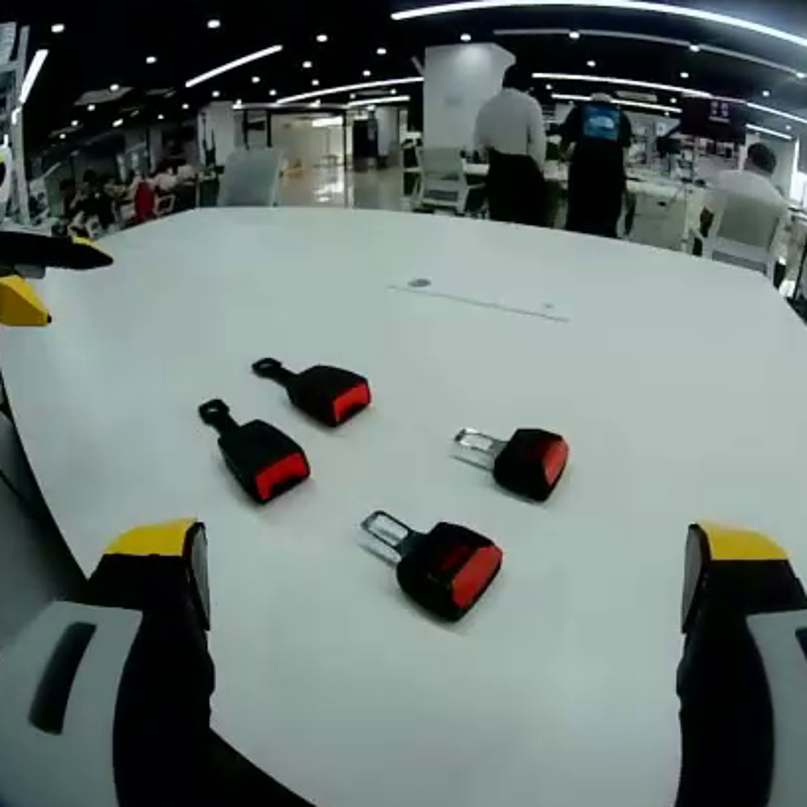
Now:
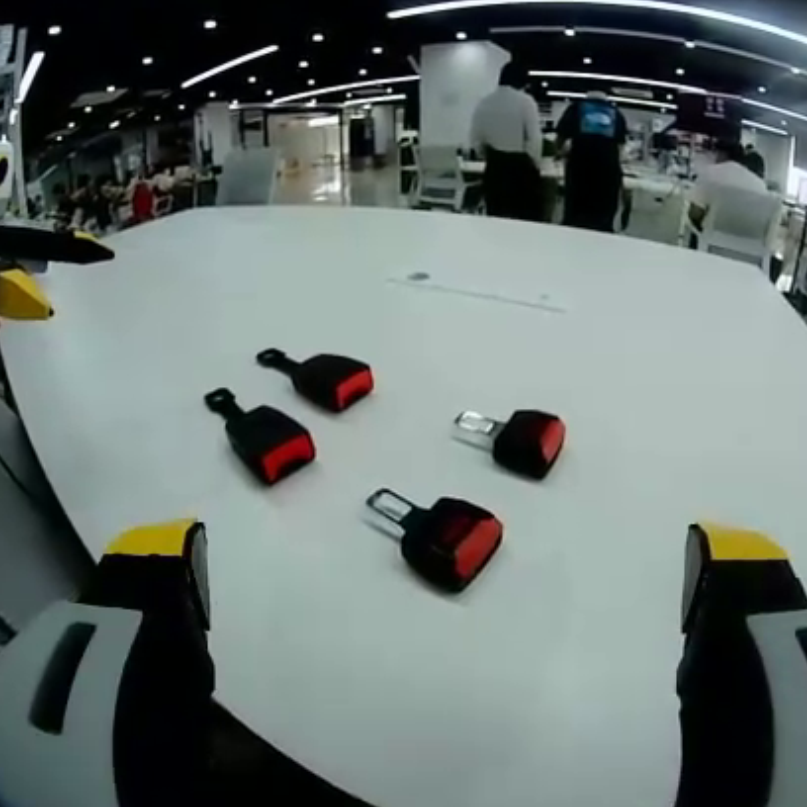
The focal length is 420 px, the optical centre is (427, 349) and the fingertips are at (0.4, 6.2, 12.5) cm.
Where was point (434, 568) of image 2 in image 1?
[430, 597]
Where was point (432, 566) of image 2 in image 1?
[428, 595]
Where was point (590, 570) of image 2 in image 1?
[591, 595]
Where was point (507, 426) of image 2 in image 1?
[508, 444]
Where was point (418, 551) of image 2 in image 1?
[414, 578]
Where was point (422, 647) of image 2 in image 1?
[417, 677]
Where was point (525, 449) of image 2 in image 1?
[526, 467]
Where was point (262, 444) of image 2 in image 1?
[255, 461]
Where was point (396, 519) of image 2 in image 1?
[392, 543]
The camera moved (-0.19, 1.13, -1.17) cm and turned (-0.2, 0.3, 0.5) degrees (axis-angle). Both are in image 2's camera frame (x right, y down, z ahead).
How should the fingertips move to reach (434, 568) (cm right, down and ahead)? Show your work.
In image 1: (430, 597)
Lens distortion: too large to triangulate
Depth ≈ 22.5 cm
Right of the camera ≈ 0.4 cm
Down from the camera ≈ 13.0 cm
Offset = (right, down, depth) − fingertips = (0.4, 13.0, 22.5) − (0.4, 6.2, 12.5) = (0.0, 6.8, 10.0) cm
Is that point where the fingertips would close? no
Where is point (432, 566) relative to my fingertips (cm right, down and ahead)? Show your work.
In image 1: (428, 595)
Lens distortion: too large to triangulate
Depth ≈ 22.5 cm
Right of the camera ≈ 0.3 cm
Down from the camera ≈ 12.9 cm
Offset = (right, down, depth) − fingertips = (0.3, 12.9, 22.5) − (0.4, 6.2, 12.5) = (-0.1, 6.7, 10.0) cm
Is that point where the fingertips would close? no
